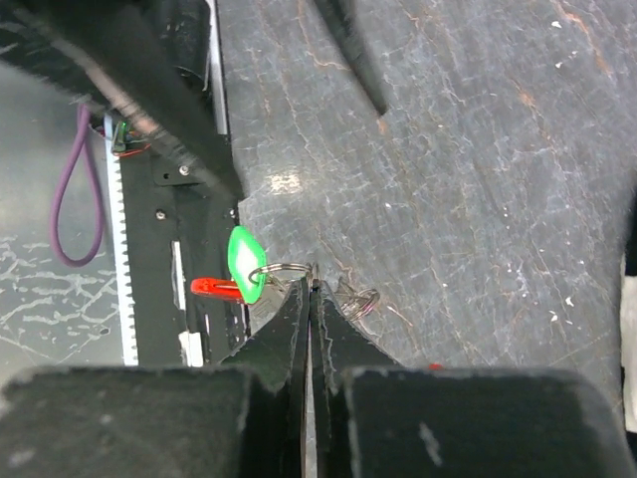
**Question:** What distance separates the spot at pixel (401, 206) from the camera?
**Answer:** 46.7 cm.

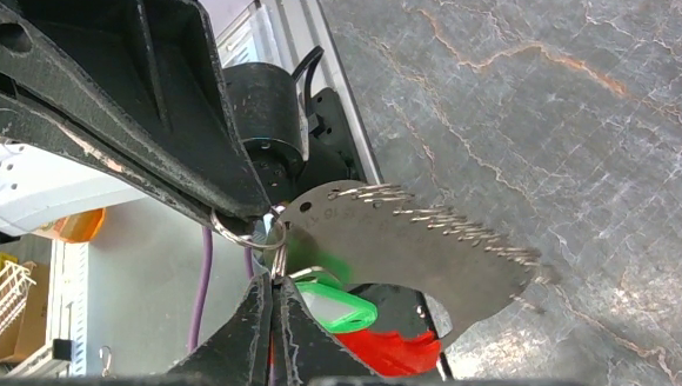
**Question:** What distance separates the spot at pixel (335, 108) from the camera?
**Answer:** 47.4 cm.

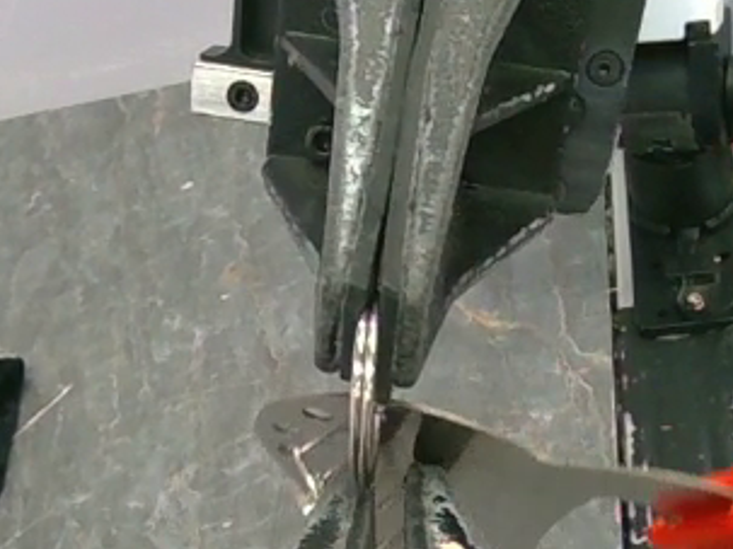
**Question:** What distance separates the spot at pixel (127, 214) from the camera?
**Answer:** 84.7 cm.

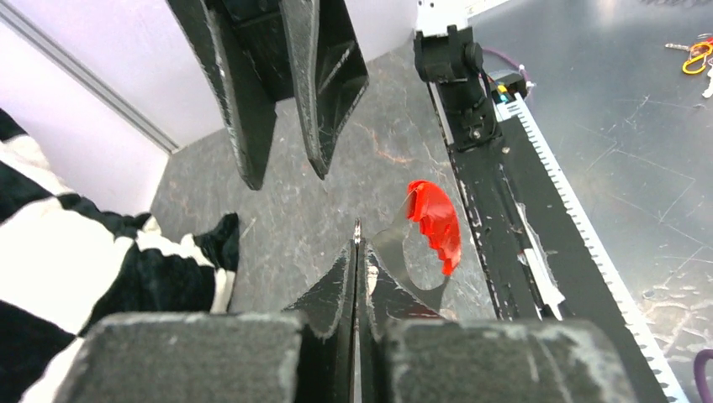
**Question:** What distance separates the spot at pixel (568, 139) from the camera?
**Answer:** 49.2 cm.

